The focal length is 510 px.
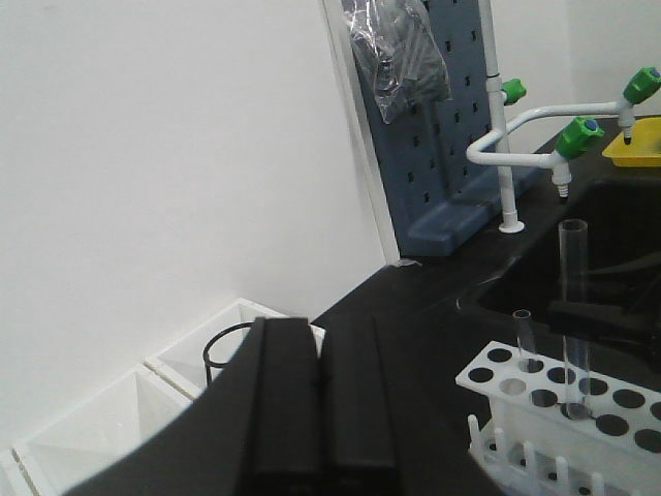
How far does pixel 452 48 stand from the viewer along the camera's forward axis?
0.98 m

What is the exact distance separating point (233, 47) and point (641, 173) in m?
0.84

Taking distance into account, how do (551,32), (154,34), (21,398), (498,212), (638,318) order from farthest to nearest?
(551,32), (498,212), (154,34), (21,398), (638,318)

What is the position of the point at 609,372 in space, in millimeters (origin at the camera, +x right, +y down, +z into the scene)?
(331, 166, 580)

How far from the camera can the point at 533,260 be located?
88.9 cm

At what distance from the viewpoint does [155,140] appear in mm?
633

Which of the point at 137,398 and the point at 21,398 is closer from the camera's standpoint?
the point at 21,398

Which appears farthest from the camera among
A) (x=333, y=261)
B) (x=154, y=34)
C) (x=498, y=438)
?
(x=333, y=261)

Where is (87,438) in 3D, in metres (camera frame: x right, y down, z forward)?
(-0.268, 0.248, 0.598)

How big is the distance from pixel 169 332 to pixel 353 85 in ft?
1.56

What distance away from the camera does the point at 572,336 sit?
1.216 ft

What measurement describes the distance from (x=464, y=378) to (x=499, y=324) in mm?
241

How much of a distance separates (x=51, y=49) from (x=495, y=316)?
65.0cm

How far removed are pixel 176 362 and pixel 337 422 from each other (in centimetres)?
61.9

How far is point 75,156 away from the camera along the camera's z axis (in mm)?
573

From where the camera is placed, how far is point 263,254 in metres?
0.76

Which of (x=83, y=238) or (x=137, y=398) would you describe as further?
(x=137, y=398)

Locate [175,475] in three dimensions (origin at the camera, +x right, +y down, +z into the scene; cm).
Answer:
(-1.8, 3.2, 6.6)

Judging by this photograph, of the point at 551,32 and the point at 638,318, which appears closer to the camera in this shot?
the point at 638,318

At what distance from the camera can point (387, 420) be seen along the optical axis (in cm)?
8.8

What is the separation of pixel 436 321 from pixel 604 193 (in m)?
0.54

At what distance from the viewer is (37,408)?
22.48 inches

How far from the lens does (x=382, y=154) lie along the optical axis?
2.893ft
